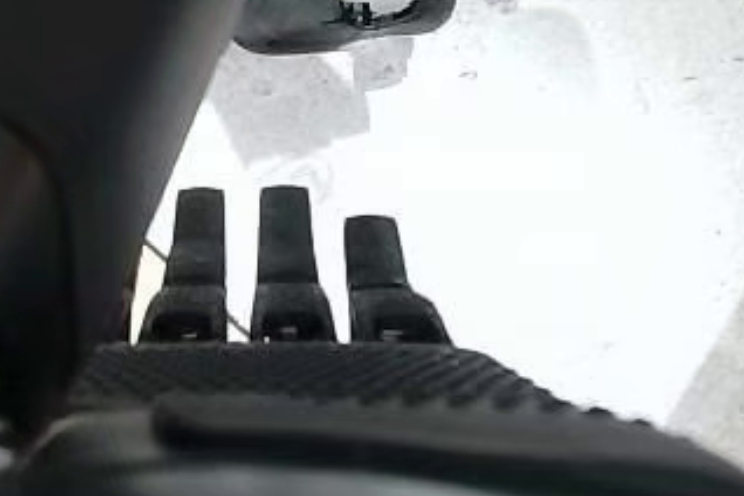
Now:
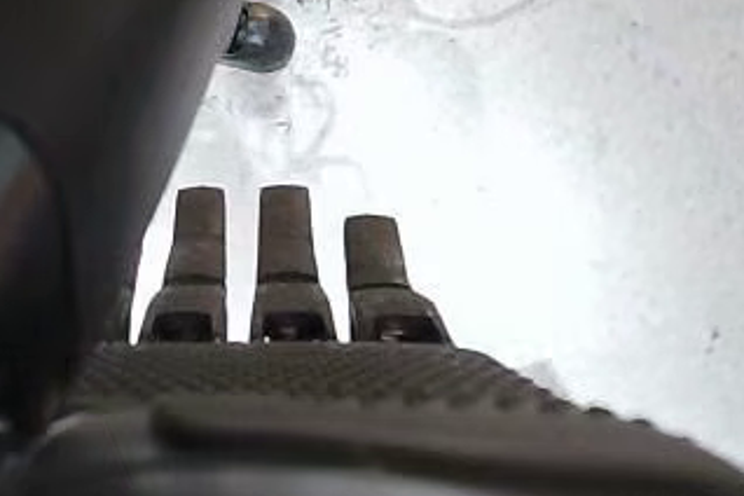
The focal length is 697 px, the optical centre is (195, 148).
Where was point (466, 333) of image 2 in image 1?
[731, 232]
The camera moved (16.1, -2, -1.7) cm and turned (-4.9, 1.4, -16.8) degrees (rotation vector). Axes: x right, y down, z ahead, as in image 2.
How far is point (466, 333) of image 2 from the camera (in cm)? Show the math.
Same point in image 1: (731, 232)
Lens distortion: small
Corrected for the turn = (731, 232) rotated by (4.9, -1.4, 16.8) degrees = (660, 315)
Shift in x = 660 - 466 = 194 px
Pixels from centre = 660 - 195 = 465 px
Depth = (focal length * move right - pixels from centre * move ahead) / shift = (697 * 16.1 - 465 * (-1.7)) / 194 = (11221.7 - (-790.5)) / 194 = 12012.2 / 194 = 61.9 cm
